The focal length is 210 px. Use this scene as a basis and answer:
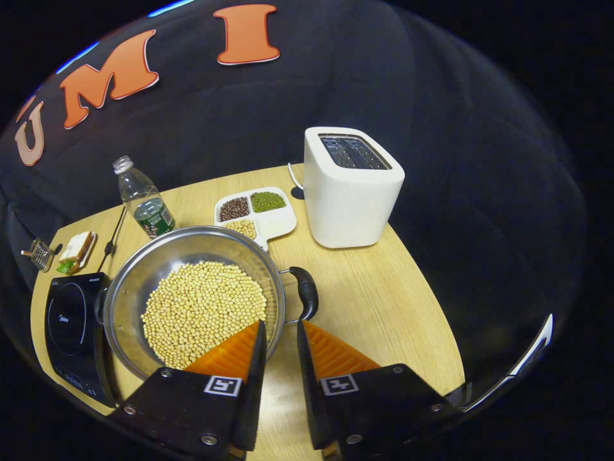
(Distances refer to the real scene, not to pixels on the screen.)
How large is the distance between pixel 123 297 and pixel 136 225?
0.879ft

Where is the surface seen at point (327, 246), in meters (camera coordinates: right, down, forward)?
(0.034, 0.029, 0.326)

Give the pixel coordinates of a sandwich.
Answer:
(77, 246)

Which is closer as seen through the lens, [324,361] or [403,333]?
[324,361]

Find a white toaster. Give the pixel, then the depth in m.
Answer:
[352, 192], 0.248 m

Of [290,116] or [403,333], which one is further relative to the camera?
[290,116]

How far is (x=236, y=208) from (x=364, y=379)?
0.40 metres

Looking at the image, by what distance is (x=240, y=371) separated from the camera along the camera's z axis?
2.79 inches

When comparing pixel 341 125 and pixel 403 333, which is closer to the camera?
pixel 403 333

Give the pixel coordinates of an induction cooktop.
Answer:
(73, 326)

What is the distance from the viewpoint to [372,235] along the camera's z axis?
12.44 inches

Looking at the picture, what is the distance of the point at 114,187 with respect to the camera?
0.44m

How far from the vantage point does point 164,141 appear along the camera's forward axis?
0.43 m

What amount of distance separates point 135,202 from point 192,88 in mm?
392

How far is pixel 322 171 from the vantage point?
0.25 metres

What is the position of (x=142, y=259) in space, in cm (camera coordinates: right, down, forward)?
(-24.0, 4.8, 22.9)

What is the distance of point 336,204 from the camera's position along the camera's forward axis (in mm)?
265

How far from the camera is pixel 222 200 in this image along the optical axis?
1.359 ft

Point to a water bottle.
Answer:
(143,202)

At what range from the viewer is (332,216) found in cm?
28.0

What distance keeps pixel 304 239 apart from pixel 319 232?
0.05 metres
